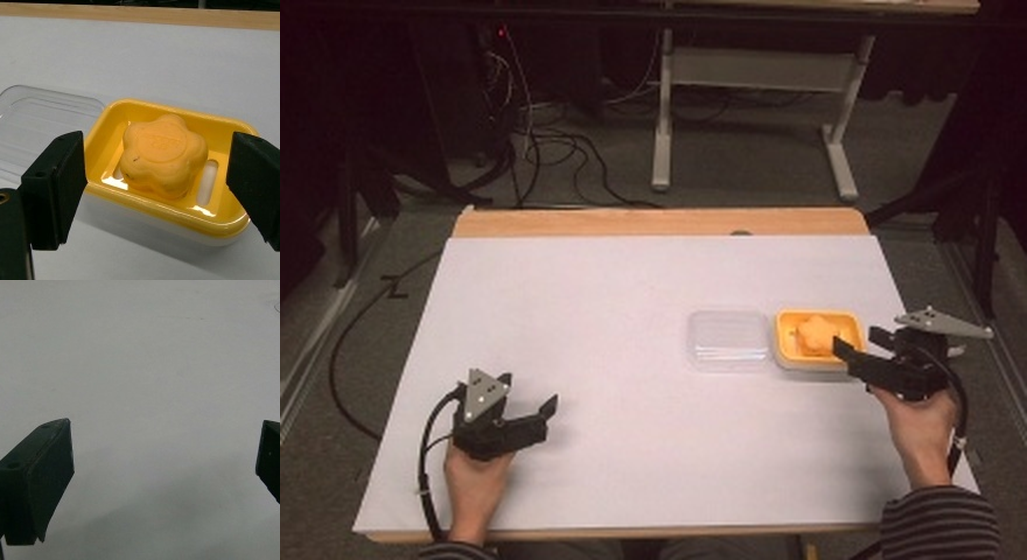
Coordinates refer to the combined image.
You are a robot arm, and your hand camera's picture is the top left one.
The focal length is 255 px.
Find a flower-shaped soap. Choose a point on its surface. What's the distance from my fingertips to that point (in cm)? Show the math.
Where the fingertips would meet: at (155, 154), depth ≈ 11.2 cm
Flower-shaped soap: at (164, 153), depth ≈ 17.4 cm
Forward = object depth - fingertip depth = 17.4 - 11.2 = 6.2 cm
Right of the fingertips ≈ 1.1 cm
Down from the fingertips ≈ 0.3 cm
Total distance = sqrt(forward^2 + right^2 + down^2) = sqrt(6.2^2 + 1.1^2 + 0.3^2) = 6.3 cm
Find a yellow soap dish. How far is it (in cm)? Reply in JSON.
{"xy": [110, 131], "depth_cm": 22.4}
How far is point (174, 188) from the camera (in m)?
0.168
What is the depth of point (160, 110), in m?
0.216
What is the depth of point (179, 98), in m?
0.271
